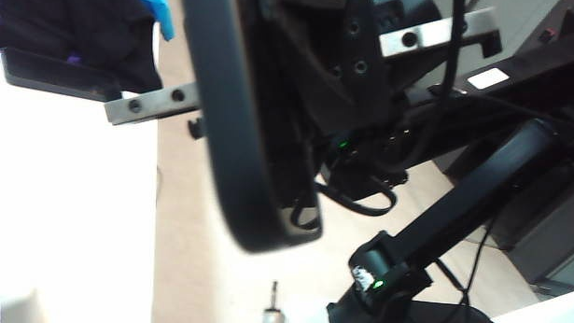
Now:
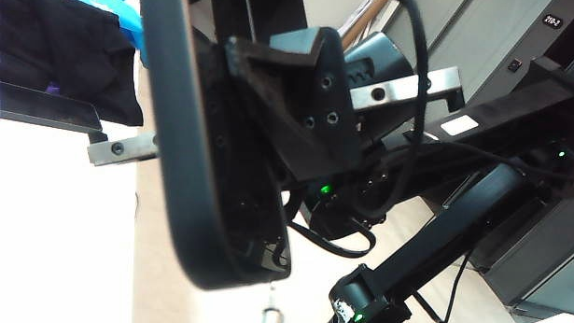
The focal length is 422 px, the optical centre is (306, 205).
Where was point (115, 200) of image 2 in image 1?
[136, 168]
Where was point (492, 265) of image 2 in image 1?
[516, 243]
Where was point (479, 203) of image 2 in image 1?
[505, 165]
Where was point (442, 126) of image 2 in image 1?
[470, 80]
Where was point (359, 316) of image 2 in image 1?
[379, 283]
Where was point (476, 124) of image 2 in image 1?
[506, 77]
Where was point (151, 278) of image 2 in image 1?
[175, 252]
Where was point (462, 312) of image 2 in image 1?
[484, 290]
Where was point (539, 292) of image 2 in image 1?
[564, 271]
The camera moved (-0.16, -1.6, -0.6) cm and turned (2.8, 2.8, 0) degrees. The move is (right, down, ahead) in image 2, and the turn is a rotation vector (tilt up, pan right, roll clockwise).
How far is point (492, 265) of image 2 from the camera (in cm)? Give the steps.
Same point in image 1: (516, 243)
Lens distortion: small
Corrected for the turn = (516, 243) rotated by (-2.8, -2.8, 0) degrees = (492, 263)
Disparity in y = 263 - 265 = -2 px, too small to triangulate
Estimated depth ~ 352.7 cm
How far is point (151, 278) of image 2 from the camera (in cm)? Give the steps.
Same point in image 1: (175, 252)
Lens distortion: small
Corrected for the turn = (175, 252) rotated by (-2.8, -2.8, 0) degrees = (151, 274)
Disparity in y = 274 - 278 = -4 px, too small to triangulate
Estimated depth ~ 162.6 cm
